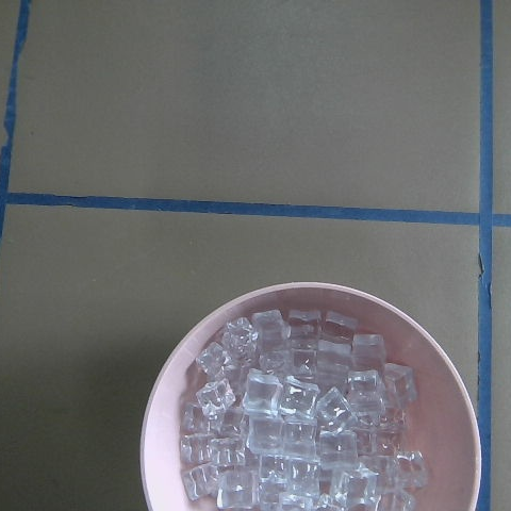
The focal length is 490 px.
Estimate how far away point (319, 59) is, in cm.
42.2
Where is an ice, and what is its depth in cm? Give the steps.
Location: (214, 396)
Edges: (200, 405), (231, 390)
Size in the image = sqrt((231 - 200)**2 + (405 - 390)**2) = 34 px
Actual size ~ 2.4 cm
Depth = focal length * actual size / size in the image = 490 * 2.4 / 34 = 34.6 cm
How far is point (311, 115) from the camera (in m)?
0.417
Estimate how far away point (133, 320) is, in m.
0.404
